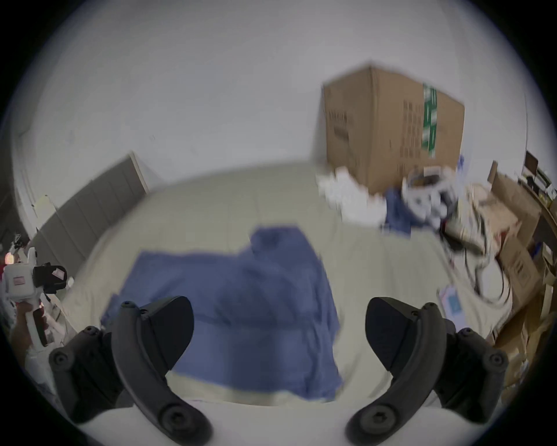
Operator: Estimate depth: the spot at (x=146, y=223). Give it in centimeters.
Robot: I'd say 67.5 cm.
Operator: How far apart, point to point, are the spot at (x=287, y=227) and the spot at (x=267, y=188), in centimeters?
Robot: ~34.2 cm
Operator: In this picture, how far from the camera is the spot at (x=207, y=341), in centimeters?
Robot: The camera is 26.5 cm from the spot at (x=207, y=341).
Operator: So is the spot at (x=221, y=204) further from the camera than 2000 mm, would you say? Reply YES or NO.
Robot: NO
